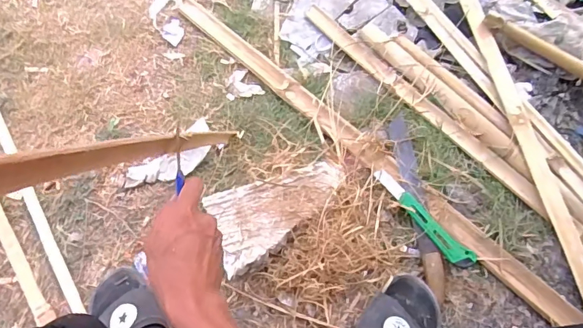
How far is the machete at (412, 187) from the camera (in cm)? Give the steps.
Edges: (394, 117), (443, 302)
True size across the view: about 30.3 cm
Size in pixels = sqrt((443 - 394)^2 + (302 - 117)^2) = 191 px
Focal length: about 450 px
Depth = focal length * true size / size in pixels = 450 * 30.3 / 191 = 71.4 cm
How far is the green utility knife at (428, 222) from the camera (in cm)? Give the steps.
Edges: (374, 173), (471, 265)
True size across the view: about 20.8 cm
Size in pixels = sqrt((471 - 374)^2 + (265 - 173)^2) = 134 px
Depth = focal length * true size / size in pixels = 450 * 20.8 / 134 = 69.9 cm
